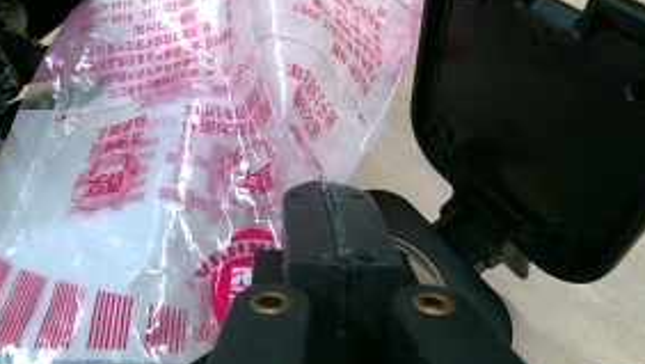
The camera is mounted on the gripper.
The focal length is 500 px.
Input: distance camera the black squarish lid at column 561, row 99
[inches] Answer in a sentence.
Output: The range from the camera to the black squarish lid at column 561, row 99 is 4.5 inches.
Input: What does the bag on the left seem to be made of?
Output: Thin, clear plastic.
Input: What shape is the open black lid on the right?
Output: Squarish with rounded corners.
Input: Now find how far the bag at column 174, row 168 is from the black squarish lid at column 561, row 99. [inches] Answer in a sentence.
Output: The straight-line distance between the black squarish lid at column 561, row 99 and the bag at column 174, row 168 is 3.7 inches.
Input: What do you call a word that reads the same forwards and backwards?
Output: A palindrome.
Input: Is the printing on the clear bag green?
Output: No, it's pinkish red.
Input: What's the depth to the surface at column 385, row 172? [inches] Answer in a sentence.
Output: Seen from the camera, the surface at column 385, row 172 lies at a depth of 11.0 inches.
